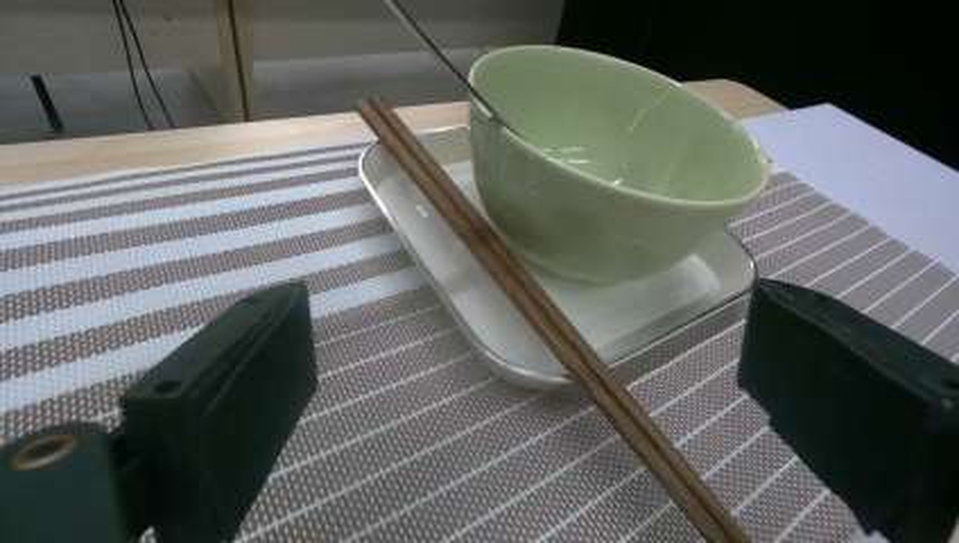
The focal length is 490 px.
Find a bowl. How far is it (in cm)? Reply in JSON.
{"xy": [629, 170], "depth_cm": 24.9}
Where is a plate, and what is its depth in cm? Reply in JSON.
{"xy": [625, 313], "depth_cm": 20.6}
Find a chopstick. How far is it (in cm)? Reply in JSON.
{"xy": [675, 467], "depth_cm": 13.9}
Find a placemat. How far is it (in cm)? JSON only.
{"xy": [437, 455], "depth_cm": 15.1}
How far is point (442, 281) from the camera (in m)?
0.201
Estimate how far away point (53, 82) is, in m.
1.376
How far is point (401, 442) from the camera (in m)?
0.152
